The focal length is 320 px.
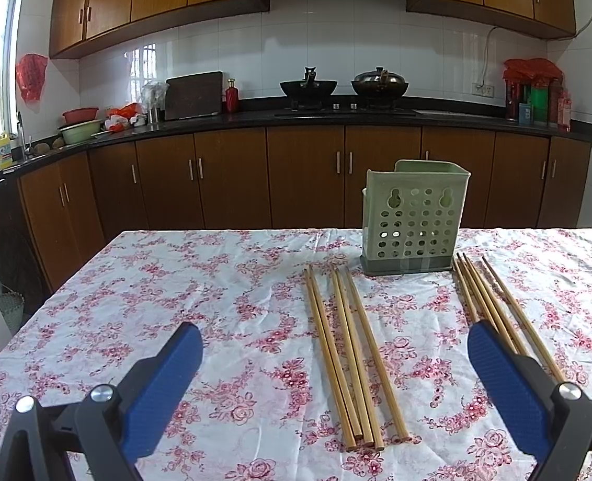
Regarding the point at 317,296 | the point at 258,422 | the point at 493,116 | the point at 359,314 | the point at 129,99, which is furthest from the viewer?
the point at 129,99

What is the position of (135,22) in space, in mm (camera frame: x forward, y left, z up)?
(1462, 1045, 1318)

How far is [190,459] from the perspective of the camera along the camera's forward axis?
0.639 feet

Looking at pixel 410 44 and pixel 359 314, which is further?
pixel 410 44

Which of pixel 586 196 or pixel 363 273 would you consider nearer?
pixel 363 273

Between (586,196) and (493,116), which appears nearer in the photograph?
(586,196)

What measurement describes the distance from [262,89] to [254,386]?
201.1cm

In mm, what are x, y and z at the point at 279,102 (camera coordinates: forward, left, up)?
(1947, 127, 886)

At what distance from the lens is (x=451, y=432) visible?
198 mm

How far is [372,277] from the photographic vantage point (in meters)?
0.42

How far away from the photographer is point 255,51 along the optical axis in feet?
6.01

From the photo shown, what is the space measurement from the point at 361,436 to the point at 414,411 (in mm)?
52

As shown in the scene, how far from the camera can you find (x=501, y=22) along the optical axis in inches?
55.75

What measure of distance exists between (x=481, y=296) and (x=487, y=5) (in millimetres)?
1859

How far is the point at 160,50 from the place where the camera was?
6.143 feet

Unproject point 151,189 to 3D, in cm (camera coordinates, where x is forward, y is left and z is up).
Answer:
(168.0, 82.2, 28.2)

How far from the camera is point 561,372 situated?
0.712 ft

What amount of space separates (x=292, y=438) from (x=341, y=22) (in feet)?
7.08

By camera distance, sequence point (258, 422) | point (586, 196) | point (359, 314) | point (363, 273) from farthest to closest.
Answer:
1. point (586, 196)
2. point (363, 273)
3. point (359, 314)
4. point (258, 422)

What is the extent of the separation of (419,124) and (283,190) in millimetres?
753

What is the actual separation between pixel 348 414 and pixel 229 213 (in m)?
1.54

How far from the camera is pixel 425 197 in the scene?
0.37 m

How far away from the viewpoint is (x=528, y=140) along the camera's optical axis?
1.34m
